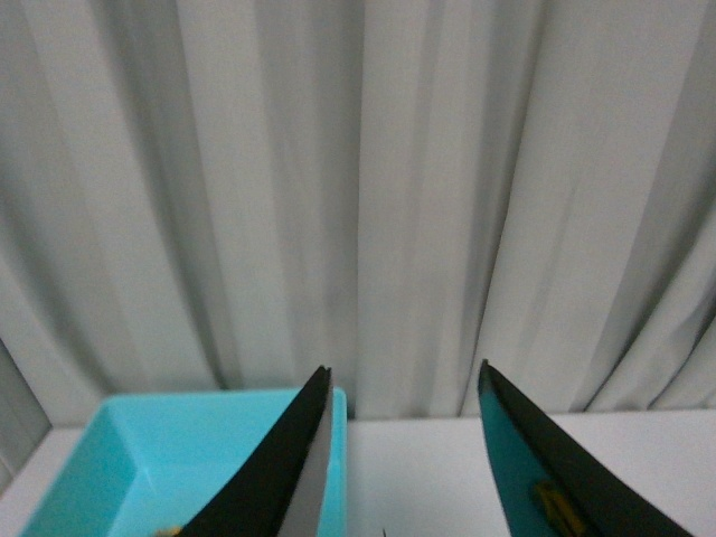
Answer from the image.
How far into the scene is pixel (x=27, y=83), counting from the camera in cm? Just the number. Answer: 32.7
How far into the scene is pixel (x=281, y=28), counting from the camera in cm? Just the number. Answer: 30.7
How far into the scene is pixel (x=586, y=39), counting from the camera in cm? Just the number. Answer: 30.5
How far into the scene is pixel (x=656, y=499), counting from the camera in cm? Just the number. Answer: 45.8
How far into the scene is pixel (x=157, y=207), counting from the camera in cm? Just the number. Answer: 36.1
